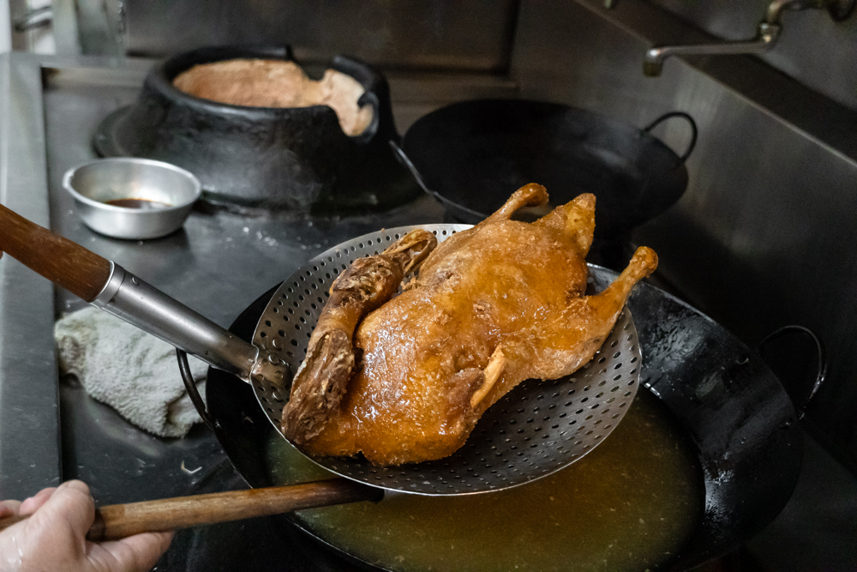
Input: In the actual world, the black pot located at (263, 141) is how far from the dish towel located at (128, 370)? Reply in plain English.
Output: Straight-line distance, the black pot located at (263, 141) to the dish towel located at (128, 370): 0.349m.
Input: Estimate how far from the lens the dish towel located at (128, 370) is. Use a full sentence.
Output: Along the camera's viewing axis, the dish towel located at (128, 370) is 0.793m out.
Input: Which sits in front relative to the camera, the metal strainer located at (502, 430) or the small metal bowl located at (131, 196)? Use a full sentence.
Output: Comparing the metal strainer located at (502, 430) and the small metal bowl located at (131, 196), the smaller distance from the camera belongs to the metal strainer.
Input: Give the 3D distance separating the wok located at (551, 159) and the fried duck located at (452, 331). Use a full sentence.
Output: The fried duck located at (452, 331) lies at a distance from the wok located at (551, 159) of about 0.483m.
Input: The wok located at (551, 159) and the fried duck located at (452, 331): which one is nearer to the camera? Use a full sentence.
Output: Comparing the wok located at (551, 159) and the fried duck located at (452, 331), the smaller distance from the camera belongs to the fried duck.
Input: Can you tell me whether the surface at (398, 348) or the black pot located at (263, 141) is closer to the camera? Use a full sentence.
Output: Looking at the surface at (398, 348) and the black pot located at (263, 141), the camera sits closer to the surface at (398, 348).
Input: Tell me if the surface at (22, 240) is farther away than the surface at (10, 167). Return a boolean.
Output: false
